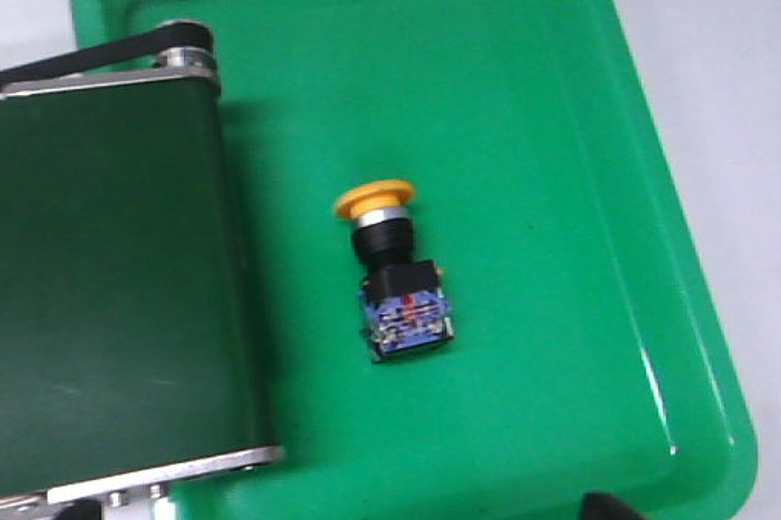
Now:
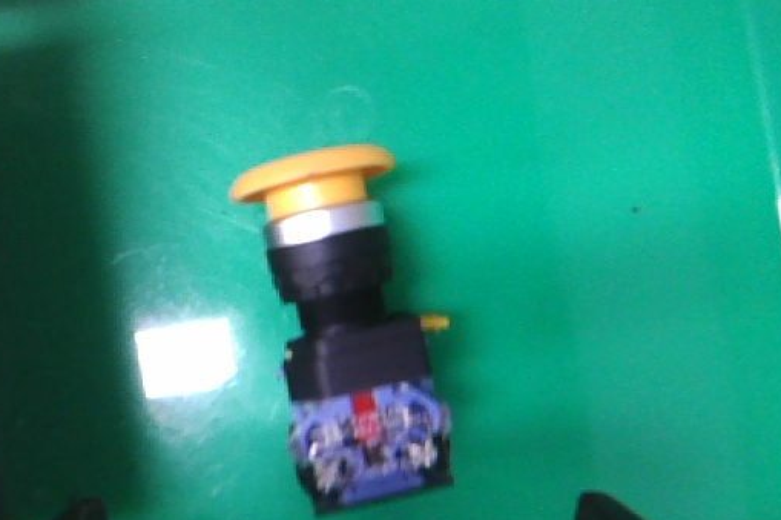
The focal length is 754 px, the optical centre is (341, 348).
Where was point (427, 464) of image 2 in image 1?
[438, 330]
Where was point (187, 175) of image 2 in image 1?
[298, 206]
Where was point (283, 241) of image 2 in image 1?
[361, 225]
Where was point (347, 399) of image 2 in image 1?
[398, 298]
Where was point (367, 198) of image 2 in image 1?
[400, 206]
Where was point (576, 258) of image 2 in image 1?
[502, 251]
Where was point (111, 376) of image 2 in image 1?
[261, 305]
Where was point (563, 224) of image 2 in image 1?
[495, 234]
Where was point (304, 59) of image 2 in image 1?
[356, 152]
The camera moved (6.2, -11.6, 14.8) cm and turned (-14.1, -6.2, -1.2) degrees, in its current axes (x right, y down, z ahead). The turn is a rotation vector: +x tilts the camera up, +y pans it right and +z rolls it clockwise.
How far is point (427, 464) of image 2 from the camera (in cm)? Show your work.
Same point in image 1: (438, 330)
Lens distortion: small
Corrected for the turn = (438, 330) rotated by (14.1, 6.2, 1.2) degrees = (531, 140)
Disparity in y = 140 - 464 = -324 px
Pixels from centre = 140 - 348 = -208 px
Depth = (focal length * move down - pixels from centre * move ahead) / disparity = (754 * (-11.6) - (-208) * 14.8) / (-324) = (-8746.4 - (-3078.4)) / (-324) = -5668 / (-324) = 17.5 cm
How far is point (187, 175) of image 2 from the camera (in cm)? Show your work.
Same point in image 1: (298, 206)
Lens distortion: small
Corrected for the turn = (298, 206) rotated by (14.1, 6.2, 1.2) degrees = (385, 0)
Disparity in x = 385 - 187 = 198 px
Pixels from centre = 385 - 341 = 44 px
Depth = (focal length * move right - pixels from centre * move ahead) / disparity = (754 * 6.2 - 44 * 14.8) / 198 = (4674.8 - 651.2) / 198 = 4023.6 / 198 = 20.3 cm
